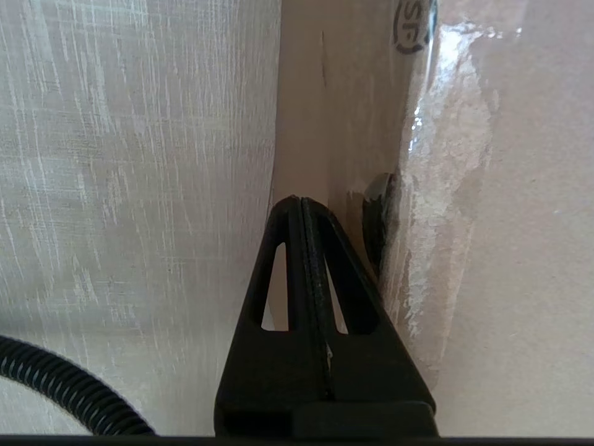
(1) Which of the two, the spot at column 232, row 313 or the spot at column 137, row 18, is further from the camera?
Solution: The spot at column 232, row 313, it's more distant.
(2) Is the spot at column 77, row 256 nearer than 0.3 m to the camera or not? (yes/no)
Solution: Yes.
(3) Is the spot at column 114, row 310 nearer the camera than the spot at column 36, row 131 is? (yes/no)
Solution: No.
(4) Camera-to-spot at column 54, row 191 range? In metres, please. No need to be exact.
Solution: 0.21 m.
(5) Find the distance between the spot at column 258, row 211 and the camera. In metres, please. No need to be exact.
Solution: That's 0.25 m.
